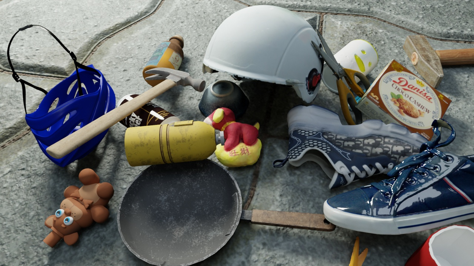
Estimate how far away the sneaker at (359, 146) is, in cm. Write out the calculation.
Edges: (289, 110), (427, 141)
Physical size across the line of sight ≈ 24.8 cm
Apparent size = √((427 - 289)² + (141 - 110)²) = 141 px
Focal length ≈ 340 px
Depth = focal length × physical size / apparent size = 340 × 24.8 / 141 = 59.8 cm
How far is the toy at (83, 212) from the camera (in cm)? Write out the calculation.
Edges: (103, 182), (51, 247)
Physical size across the line of sight ≈ 13.7 cm
Apparent size = √((103 - 51)² + (247 - 182)²) = 83 px
Depth = focal length × physical size / apparent size = 340 × 13.7 / 83 = 56.1 cm
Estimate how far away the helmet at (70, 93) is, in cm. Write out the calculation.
Edges: (24, 26), (92, 151)
Physical size across the line of sight ≈ 26.3 cm
Apparent size = √((92 - 24)² + (151 - 26)²) = 142 px
Depth = focal length × physical size / apparent size = 340 × 26.3 / 142 = 63.0 cm
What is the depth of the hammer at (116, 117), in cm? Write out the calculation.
Edges: (46, 152), (201, 79)
Physical size across the line of sight ≈ 31.7 cm
Apparent size = √((201 - 46)² + (152 - 79)²) = 171 px
Depth = focal length × physical size / apparent size = 340 × 31.7 / 171 = 63.0 cm
